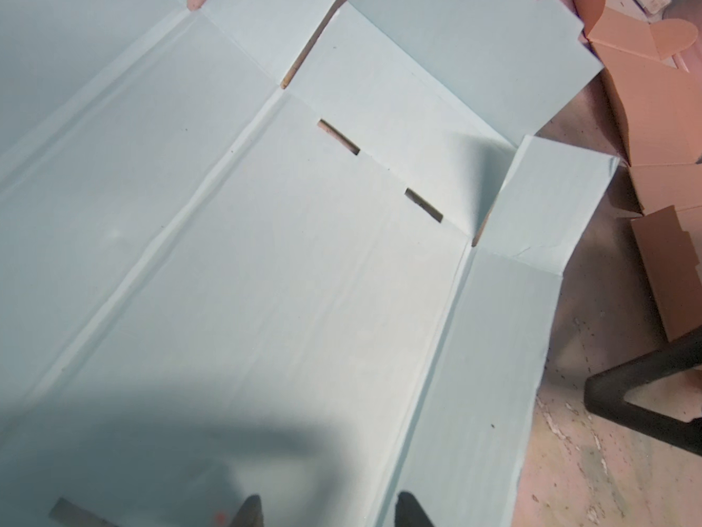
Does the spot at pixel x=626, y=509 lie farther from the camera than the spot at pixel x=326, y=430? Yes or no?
yes

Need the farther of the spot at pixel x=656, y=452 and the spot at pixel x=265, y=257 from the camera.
the spot at pixel x=656, y=452

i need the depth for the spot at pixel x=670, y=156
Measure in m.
0.358 m

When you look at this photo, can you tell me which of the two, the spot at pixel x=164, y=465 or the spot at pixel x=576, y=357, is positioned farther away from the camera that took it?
the spot at pixel x=576, y=357

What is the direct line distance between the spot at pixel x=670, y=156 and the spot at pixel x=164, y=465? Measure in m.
0.455 m

